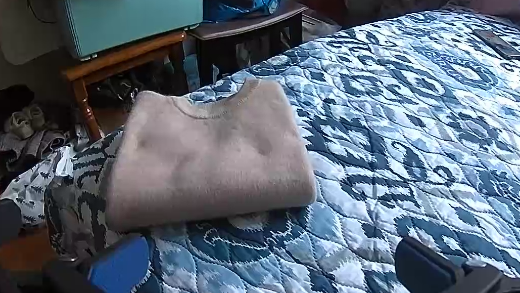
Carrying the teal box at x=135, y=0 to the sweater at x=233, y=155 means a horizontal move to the right in the frame.
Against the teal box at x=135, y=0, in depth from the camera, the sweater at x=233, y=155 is closer.
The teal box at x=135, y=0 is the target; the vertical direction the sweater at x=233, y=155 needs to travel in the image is up.
